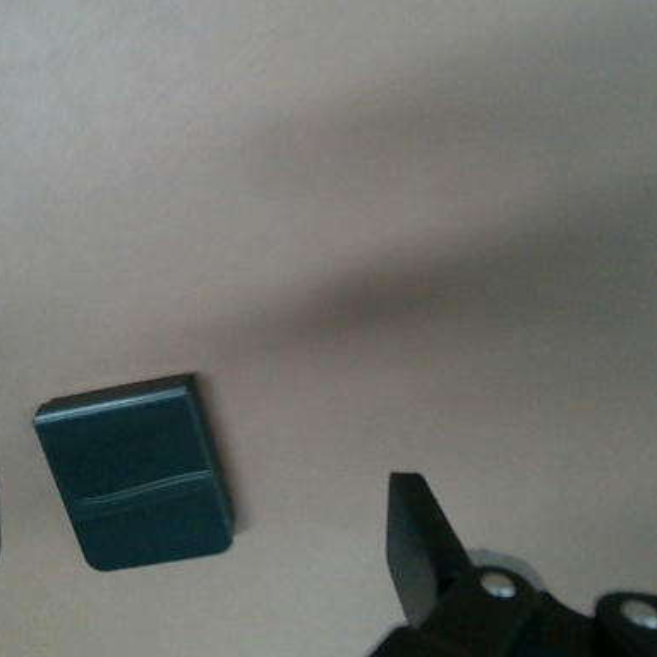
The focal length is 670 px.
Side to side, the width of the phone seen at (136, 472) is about 7.5 cm.
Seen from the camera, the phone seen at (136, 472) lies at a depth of 29.0 cm.
